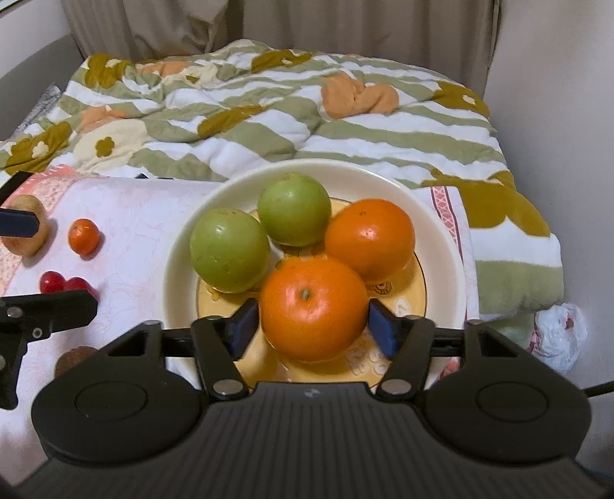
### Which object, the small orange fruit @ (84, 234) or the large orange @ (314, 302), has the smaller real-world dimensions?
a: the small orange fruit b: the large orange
a

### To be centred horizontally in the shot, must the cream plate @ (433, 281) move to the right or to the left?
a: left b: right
a

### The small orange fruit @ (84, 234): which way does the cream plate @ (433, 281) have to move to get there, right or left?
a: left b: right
a

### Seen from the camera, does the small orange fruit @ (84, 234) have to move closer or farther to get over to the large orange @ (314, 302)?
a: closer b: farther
a

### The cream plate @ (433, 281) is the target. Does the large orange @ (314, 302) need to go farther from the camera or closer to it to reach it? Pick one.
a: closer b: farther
b

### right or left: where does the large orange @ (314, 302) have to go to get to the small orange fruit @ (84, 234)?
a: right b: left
b

